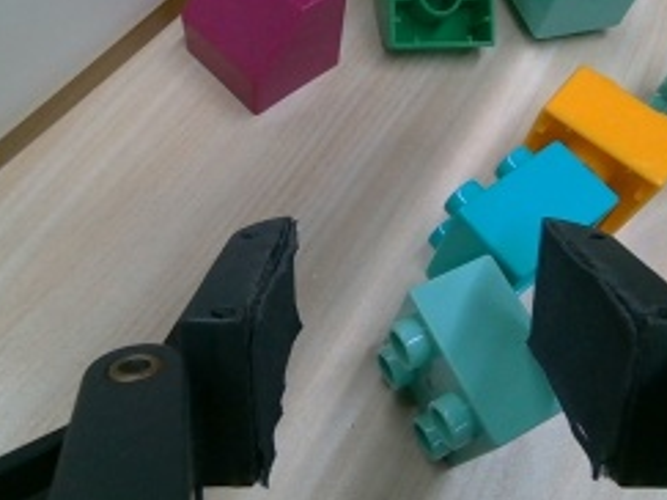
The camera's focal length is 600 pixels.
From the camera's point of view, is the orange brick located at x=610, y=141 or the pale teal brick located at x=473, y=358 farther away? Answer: The more distant is the orange brick.
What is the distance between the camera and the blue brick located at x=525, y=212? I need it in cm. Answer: I'd say 12.0cm.
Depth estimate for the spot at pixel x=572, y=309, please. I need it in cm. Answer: Maybe 8.1cm.
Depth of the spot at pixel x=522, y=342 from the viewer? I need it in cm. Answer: 10.4cm.
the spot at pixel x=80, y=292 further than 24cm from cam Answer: nope
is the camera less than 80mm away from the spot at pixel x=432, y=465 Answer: nope
